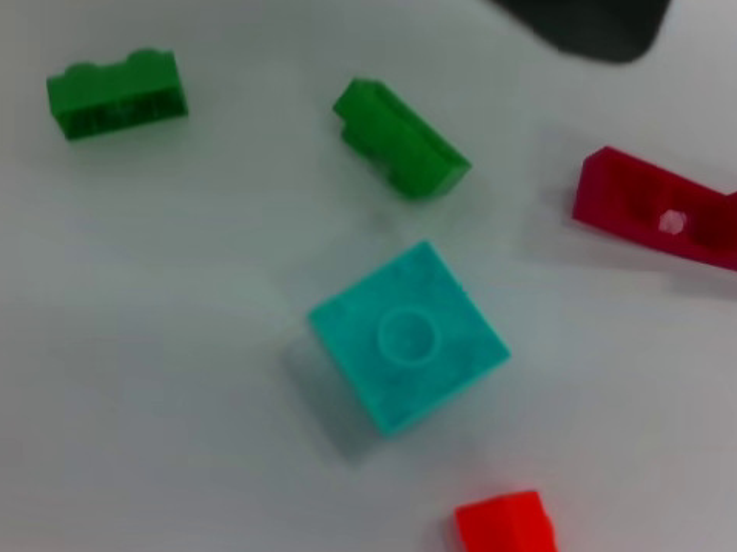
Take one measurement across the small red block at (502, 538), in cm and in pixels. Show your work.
Actual size ≈ 1.8 cm
Edge pixels: (466, 548), (553, 525)
Apparent size = sqrt((553 - 466)^2 + (548 - 525)^2) = 90 px
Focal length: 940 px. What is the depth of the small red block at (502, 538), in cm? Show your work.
Distance = focal length * actual size / apparent size = 940 * 1.8 / 90 = 18.8 cm
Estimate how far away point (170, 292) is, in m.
0.22
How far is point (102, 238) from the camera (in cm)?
22.9
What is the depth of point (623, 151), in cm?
22.6
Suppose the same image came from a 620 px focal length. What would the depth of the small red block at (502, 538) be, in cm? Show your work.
Distance = focal length * actual size / apparent size = 620 * 1.8 / 90 = 12.4 cm
